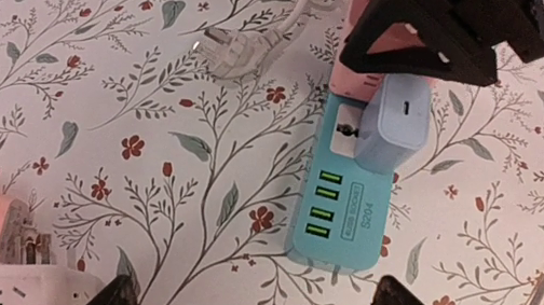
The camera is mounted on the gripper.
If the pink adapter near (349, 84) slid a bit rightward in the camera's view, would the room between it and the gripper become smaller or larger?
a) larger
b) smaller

a

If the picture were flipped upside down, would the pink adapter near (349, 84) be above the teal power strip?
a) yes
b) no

b

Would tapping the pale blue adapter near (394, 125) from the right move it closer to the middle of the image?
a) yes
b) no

a

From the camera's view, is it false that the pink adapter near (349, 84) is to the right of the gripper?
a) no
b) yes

a

